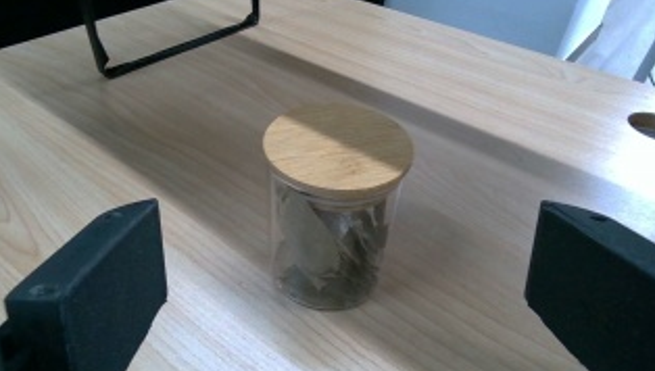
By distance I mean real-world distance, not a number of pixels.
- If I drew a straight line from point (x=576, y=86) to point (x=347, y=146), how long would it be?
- 348 mm
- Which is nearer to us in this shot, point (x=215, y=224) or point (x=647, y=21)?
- Point (x=215, y=224)
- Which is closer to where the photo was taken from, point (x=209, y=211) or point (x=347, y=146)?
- Point (x=347, y=146)
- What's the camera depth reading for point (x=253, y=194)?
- 302 mm
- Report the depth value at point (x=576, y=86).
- 450 mm
